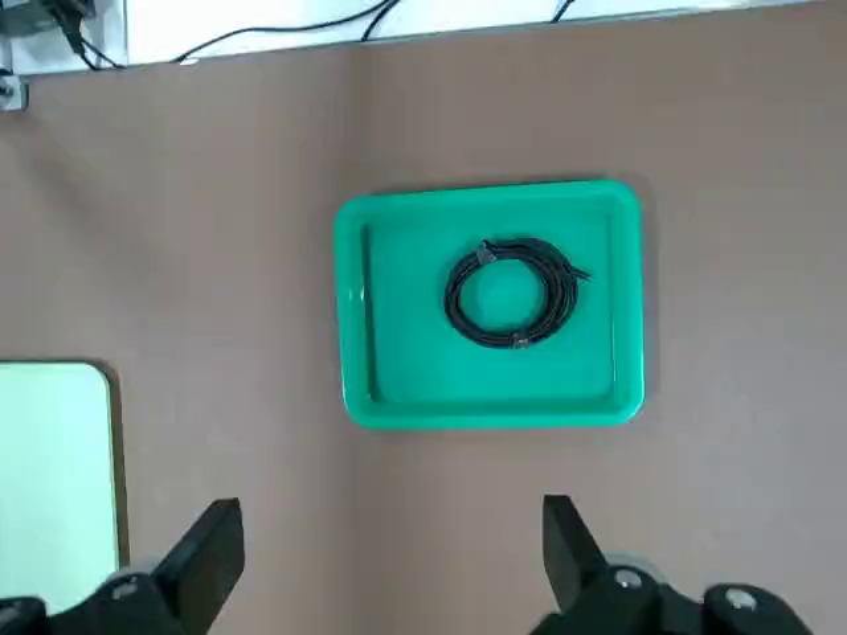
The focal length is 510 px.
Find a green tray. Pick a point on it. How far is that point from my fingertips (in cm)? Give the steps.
Where the fingertips would meet: at (397, 499), depth ≈ 15.6 cm
Green tray: at (413, 376), depth ≈ 60.6 cm
Forward = object depth - fingertip depth = 60.6 - 15.6 = 45.0 cm
Right of the fingertips ≈ -0.5 cm
Down from the fingertips ≈ 1.2 cm
Total distance = √(forward² + right² + down²) = √(45.0² + (-0.5)² + 1.2²) = 45.0 cm
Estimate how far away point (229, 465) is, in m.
0.641
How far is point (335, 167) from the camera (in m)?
0.603
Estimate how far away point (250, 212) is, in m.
0.619
